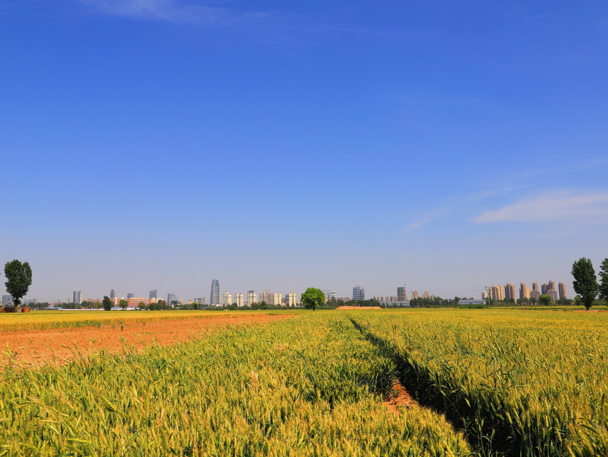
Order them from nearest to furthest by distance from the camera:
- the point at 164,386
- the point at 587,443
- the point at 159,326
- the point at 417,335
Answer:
the point at 587,443
the point at 164,386
the point at 417,335
the point at 159,326

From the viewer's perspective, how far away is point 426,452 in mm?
2539

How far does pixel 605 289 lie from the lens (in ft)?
249

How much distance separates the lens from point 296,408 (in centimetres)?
351

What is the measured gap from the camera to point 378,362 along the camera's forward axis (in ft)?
22.5

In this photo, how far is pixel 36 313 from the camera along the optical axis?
55438 millimetres

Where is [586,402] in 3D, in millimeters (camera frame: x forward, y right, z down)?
(3229, 2774, 1711)

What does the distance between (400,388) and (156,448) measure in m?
6.40

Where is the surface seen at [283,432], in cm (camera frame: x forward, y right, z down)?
(266, -17, 165)

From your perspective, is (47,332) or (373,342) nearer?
(373,342)

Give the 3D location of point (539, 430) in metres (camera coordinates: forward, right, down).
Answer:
(3.21, 2.30, 1.97)

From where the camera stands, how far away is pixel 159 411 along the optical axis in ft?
10.9

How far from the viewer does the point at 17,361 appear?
419 inches

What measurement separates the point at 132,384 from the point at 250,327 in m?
12.4

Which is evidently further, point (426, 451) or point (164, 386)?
point (164, 386)

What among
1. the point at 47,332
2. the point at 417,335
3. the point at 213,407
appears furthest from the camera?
the point at 47,332

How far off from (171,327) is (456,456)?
28611mm

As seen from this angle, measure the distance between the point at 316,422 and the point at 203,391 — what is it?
5.49 feet

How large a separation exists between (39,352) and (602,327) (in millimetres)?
24201

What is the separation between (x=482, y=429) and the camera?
15.0 feet

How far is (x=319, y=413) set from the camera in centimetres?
323

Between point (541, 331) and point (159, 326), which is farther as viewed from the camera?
point (159, 326)

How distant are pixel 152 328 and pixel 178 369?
25014mm
